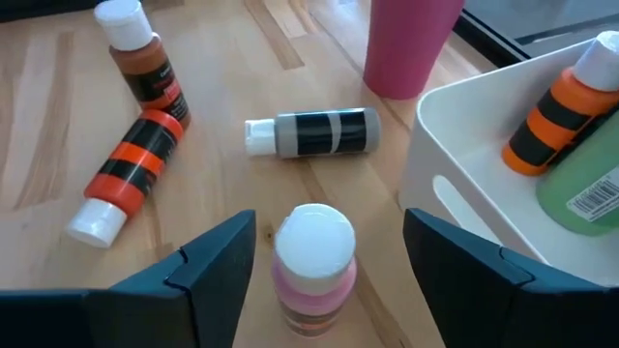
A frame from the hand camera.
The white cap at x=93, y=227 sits 18.4 cm from the camera.
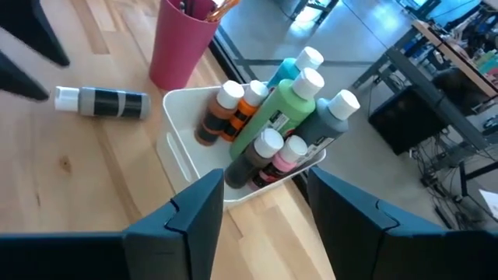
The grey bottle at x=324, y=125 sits 28.4 cm from the camera.
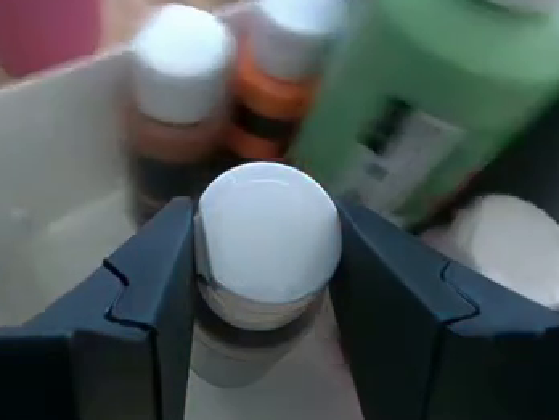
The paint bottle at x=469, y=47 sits 10.2 cm from the camera.
